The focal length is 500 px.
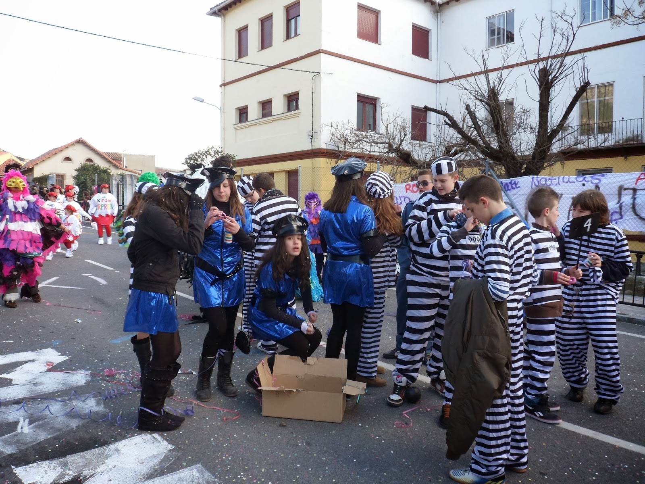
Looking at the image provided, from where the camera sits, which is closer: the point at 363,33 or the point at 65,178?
the point at 363,33

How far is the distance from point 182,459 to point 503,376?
6.59ft

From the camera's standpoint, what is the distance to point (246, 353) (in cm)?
433

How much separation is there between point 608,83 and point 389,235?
1872 cm

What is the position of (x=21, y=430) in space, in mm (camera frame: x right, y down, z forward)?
(-2109, 1319, 3494)

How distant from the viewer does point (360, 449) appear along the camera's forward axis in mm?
3285

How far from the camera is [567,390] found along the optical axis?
4449 millimetres

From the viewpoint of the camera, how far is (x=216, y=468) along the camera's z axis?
302 centimetres

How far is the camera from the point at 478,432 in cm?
280

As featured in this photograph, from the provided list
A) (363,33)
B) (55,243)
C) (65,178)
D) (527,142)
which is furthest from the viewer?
(65,178)

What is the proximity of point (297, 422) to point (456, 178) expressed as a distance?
7.37ft

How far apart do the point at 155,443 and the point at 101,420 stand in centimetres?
62

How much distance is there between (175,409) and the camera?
12.6 feet

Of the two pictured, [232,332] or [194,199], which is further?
[232,332]

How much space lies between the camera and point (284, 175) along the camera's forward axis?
71.4ft

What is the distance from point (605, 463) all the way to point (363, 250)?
2.16 m

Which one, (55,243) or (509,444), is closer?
(509,444)

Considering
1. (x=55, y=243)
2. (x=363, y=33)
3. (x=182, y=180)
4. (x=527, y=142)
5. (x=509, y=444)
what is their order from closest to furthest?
(x=509, y=444)
(x=182, y=180)
(x=55, y=243)
(x=527, y=142)
(x=363, y=33)

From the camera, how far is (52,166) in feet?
177

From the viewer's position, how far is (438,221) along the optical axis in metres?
3.86

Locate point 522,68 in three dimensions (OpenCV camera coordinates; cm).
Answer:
(818, -711, 2039)

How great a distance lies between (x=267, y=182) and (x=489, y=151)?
330 inches

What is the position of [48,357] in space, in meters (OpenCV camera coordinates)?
(-2.78, 1.18, 5.06)
